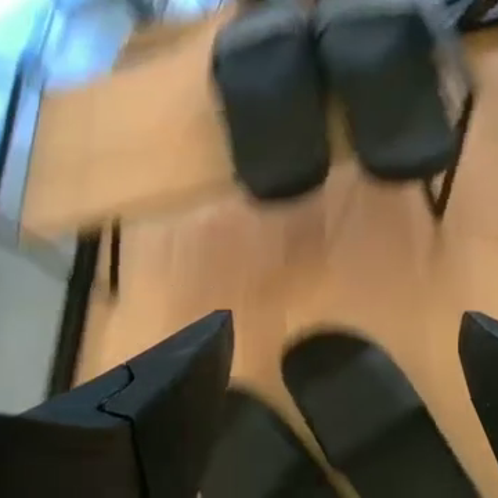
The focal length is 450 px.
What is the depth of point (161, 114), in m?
0.446
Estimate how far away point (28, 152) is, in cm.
45.1
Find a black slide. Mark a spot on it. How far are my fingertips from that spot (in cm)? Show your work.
Where the fingertips would meet: pixel (348, 331), depth ~ 11.0 cm
Black slide: pixel (360, 403), depth ~ 36.6 cm
Forward = object depth - fingertip depth = 36.6 - 11.0 = 25.6 cm
Right of the fingertips ~ 3.4 cm
Down from the fingertips ~ 10.4 cm
Total distance = sqrt(forward**2 + right**2 + down**2) = sqrt(25.6**2 + 3.4**2 + 10.4**2) = 27.8 cm
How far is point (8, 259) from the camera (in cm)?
182.1
